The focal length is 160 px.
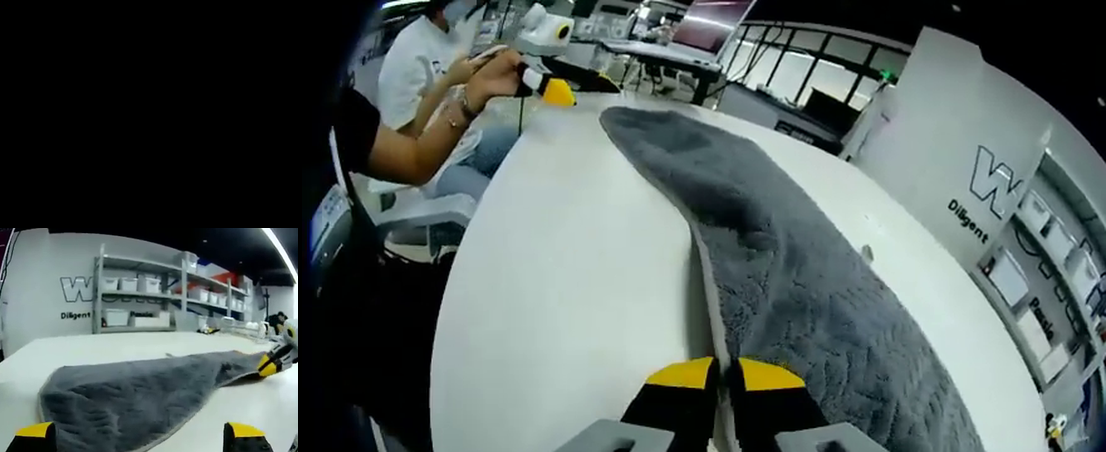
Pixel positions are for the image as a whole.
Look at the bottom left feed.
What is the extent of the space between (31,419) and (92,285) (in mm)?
2804

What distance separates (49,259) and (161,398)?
2.950 metres

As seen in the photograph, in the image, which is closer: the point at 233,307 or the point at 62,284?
the point at 62,284

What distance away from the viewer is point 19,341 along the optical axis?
1971 mm

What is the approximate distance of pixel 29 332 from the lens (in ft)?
6.832

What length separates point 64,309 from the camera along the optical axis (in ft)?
7.938

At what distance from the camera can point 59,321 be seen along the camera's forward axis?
7.852 ft

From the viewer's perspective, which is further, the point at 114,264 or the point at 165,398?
the point at 114,264

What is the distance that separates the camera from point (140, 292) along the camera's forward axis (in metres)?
2.420

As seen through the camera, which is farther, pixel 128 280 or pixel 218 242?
pixel 218 242

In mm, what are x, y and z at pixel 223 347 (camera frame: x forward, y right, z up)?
(754, 385, -31)

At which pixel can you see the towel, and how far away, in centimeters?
(135,402), 22.3 centimeters

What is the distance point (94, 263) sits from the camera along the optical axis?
254.3 cm

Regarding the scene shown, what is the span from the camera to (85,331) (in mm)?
2659

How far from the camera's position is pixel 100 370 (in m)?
0.356

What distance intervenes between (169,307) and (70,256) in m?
2.246

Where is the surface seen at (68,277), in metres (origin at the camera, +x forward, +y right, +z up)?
(2.347, -1.381, 1.129)

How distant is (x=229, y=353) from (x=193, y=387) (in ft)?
1.325
